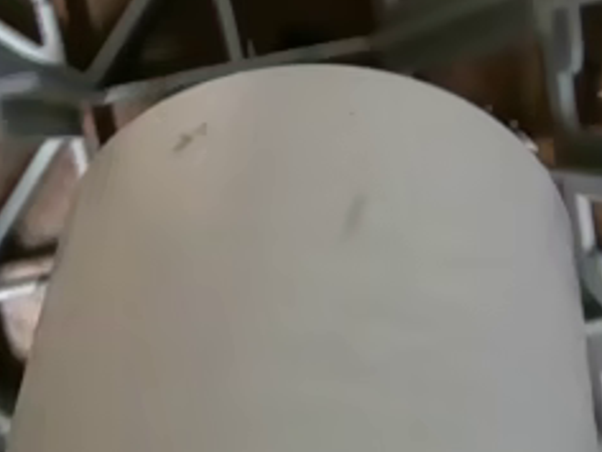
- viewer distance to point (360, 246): 8.3 centimetres
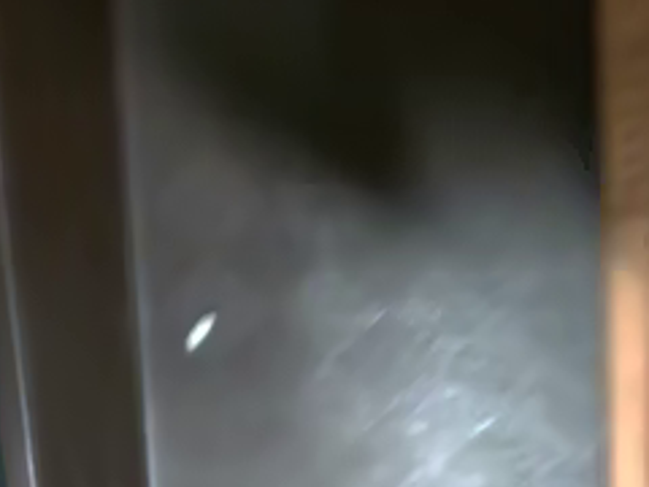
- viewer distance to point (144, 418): 15.0 centimetres
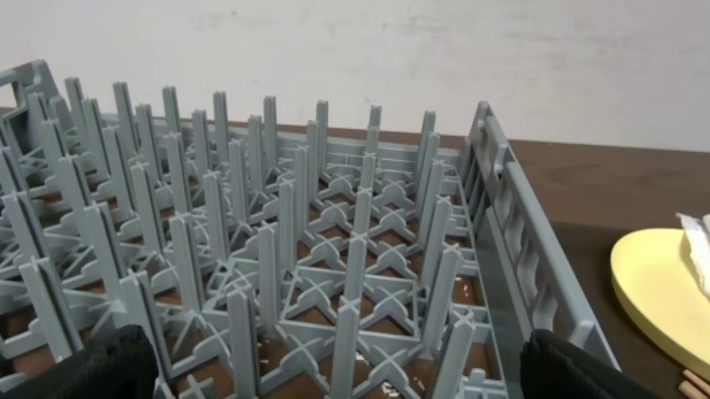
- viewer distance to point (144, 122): 45.0 centimetres
